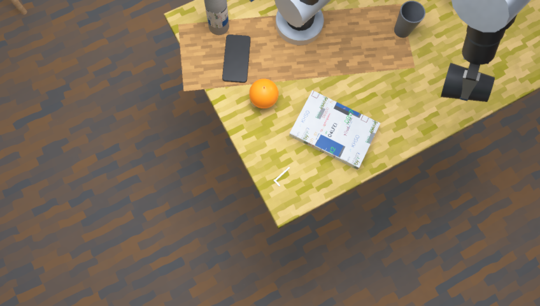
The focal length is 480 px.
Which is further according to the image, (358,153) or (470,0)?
(358,153)

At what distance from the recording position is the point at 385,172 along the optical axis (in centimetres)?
212.2

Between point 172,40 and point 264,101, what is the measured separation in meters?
1.139

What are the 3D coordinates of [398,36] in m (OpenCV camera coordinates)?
(0.376, -0.343, 1.421)

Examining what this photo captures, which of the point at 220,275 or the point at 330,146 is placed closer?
the point at 330,146

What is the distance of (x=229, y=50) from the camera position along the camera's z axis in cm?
138.5

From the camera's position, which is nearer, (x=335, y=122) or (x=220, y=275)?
(x=335, y=122)

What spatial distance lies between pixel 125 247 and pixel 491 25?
1656 mm

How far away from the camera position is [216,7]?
1.271m

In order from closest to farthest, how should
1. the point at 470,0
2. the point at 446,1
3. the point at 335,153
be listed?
the point at 470,0, the point at 335,153, the point at 446,1

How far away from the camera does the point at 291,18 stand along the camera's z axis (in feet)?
4.272

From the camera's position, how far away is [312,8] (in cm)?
126.2

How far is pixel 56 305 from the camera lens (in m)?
1.929

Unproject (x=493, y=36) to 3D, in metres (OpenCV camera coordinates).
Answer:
(0.392, -0.204, 0.852)

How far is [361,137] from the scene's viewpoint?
4.295 feet

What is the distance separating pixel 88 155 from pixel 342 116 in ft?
4.133

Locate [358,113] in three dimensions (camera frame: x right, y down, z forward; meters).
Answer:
(0.242, -0.107, 1.328)

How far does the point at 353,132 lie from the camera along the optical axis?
1.312m

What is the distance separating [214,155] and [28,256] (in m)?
0.861

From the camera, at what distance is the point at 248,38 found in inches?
55.01

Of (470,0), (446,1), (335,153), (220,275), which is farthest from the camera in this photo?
(220,275)

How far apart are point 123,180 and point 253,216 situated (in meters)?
0.578

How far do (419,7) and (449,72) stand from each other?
0.419 metres
